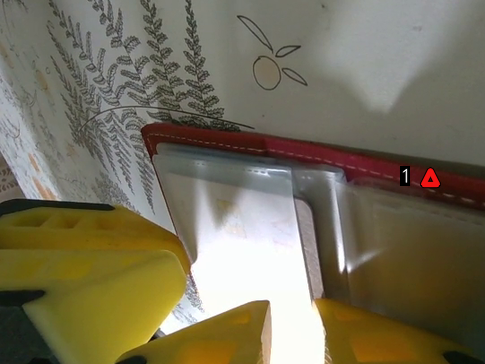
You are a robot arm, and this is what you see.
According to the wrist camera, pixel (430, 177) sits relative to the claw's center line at 4.6 cm up.
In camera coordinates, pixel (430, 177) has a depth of 6.2 cm.
